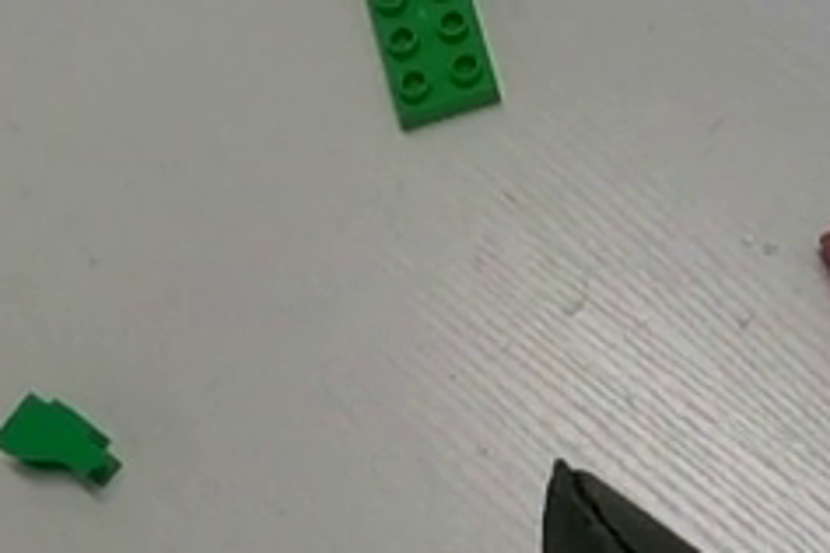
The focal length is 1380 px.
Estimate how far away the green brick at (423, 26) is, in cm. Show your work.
Real size ~ 3.1 cm
Endpoints: (378, 40), (475, 11)
Size in pixels = sqrt((475 - 378)**2 + (40 - 11)**2) = 101 px
Depth = focal length * real size / size in pixels = 1380 * 3.1 / 101 = 42.4 cm
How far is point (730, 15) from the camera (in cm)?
40.8
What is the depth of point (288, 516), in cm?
39.4
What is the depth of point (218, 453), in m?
0.406
